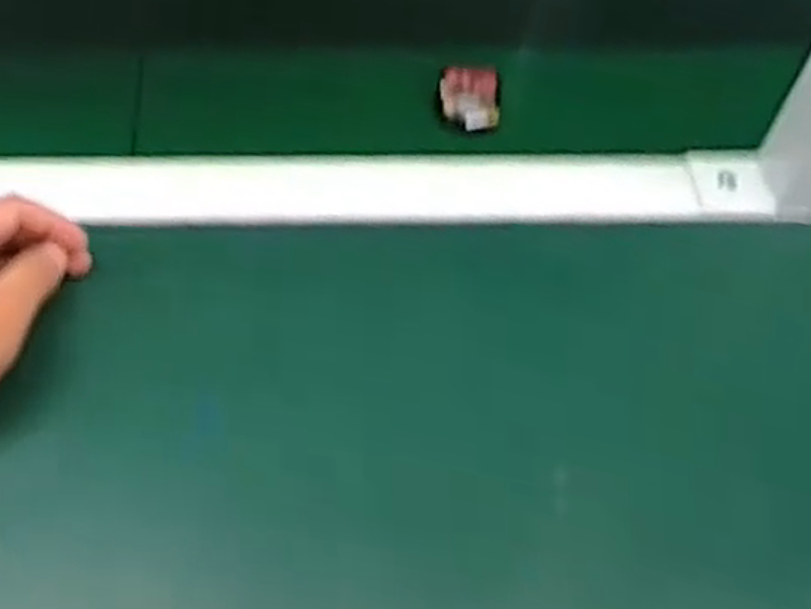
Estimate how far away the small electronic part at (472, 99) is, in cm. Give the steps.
Opposite edges: (469, 67), (469, 133)
Physical span ≈ 4.0 cm
Apparent span = 133 − 67 = 66 px
Focal length ≈ 1080 px
Distance from the camera = focal length × physical span ÷ apparent span = 1080 × 4.0 ÷ 66 = 65.5 cm
